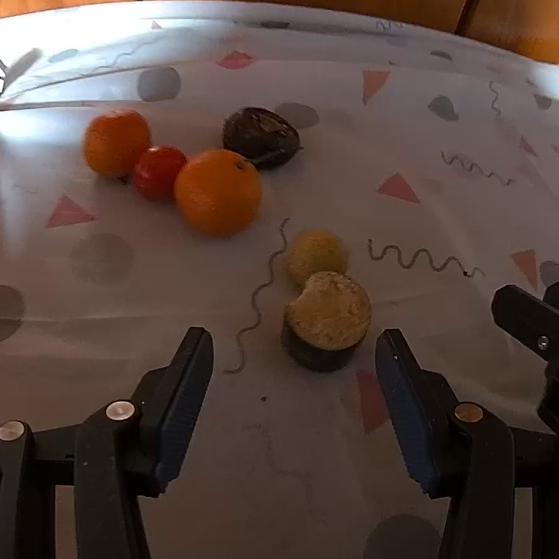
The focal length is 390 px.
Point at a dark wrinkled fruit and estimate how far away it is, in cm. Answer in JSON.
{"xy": [262, 136], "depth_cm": 20.9}
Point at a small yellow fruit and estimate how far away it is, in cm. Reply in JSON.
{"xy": [317, 258], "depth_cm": 16.2}
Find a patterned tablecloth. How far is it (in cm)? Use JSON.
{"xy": [422, 149], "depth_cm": 26.2}
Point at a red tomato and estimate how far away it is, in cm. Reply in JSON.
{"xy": [160, 172], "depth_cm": 17.4}
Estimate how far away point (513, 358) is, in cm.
16.0
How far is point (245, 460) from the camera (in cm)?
11.6
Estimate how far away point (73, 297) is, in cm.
14.2
